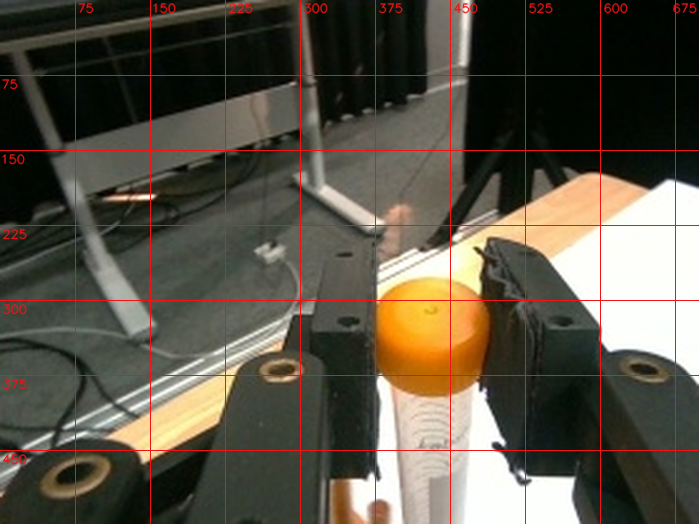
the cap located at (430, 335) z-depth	0.1 meters.
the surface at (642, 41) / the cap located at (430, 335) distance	1.3 meters.
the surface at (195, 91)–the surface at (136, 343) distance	1.0 meters.
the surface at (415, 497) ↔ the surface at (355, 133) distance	2.4 meters.
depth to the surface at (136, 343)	1.4 meters.
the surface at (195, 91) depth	1.9 meters.
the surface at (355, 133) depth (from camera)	2.4 meters.
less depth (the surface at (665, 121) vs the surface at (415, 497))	The surface at (415, 497).
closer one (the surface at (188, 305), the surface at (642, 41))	The surface at (642, 41).
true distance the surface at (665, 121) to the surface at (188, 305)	1.2 meters.
